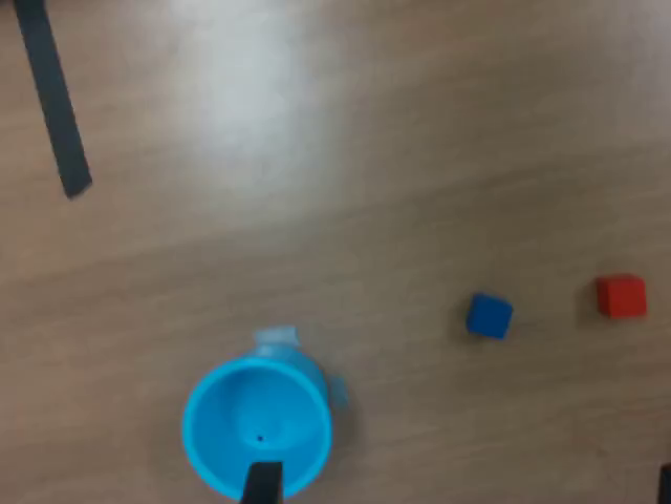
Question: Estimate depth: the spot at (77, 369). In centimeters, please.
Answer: 50.6 centimetres

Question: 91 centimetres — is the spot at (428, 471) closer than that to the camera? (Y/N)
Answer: Y

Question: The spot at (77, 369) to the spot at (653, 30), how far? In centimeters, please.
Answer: 49.4 centimetres

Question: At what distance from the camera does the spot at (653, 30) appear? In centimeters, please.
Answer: 45.3 centimetres

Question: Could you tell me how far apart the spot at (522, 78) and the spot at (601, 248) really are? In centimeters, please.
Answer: 13.6 centimetres

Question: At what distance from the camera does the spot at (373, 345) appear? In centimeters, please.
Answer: 48.9 centimetres

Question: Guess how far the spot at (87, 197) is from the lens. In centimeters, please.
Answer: 49.2 centimetres

